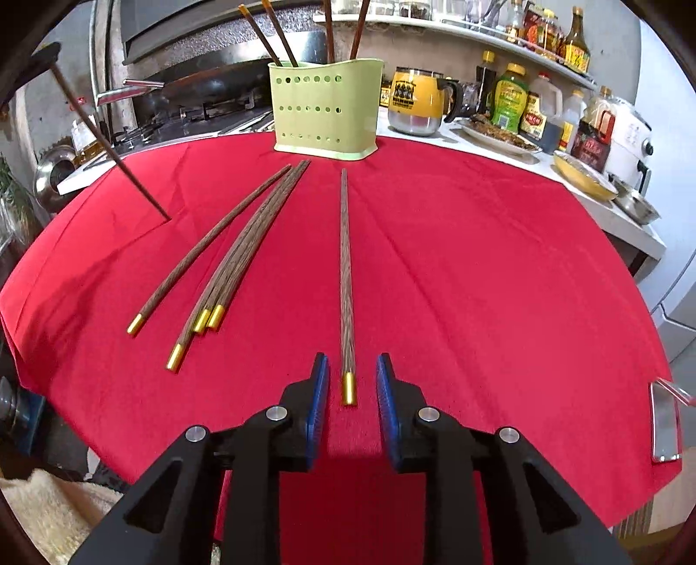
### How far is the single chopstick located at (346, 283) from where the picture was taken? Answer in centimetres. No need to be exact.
roughly 17 cm

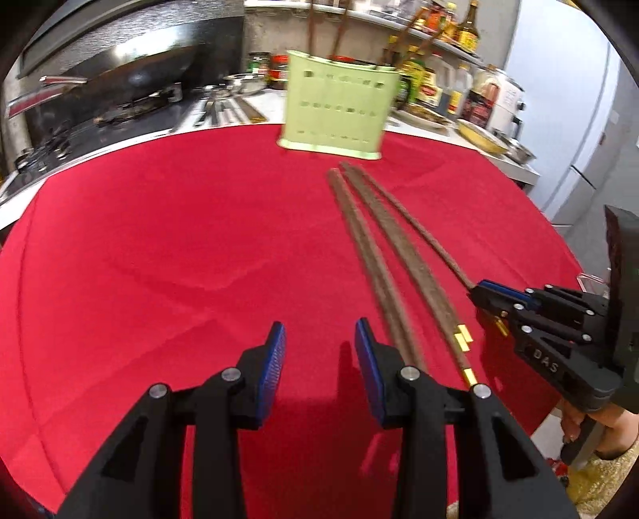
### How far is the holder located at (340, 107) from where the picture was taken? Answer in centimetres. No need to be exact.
roughly 26 cm

